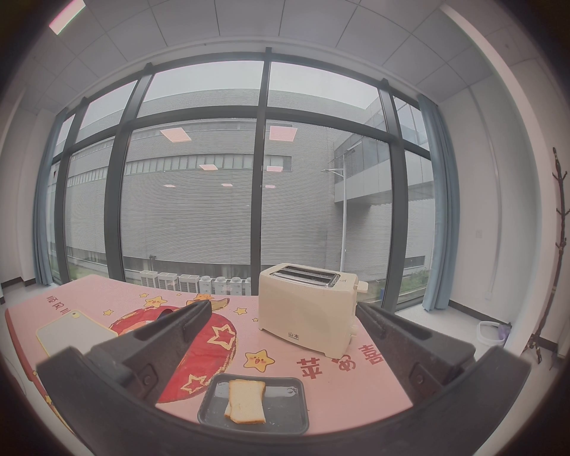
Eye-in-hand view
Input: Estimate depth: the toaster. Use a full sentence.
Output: Along the camera's viewing axis, the toaster is 30 cm out.
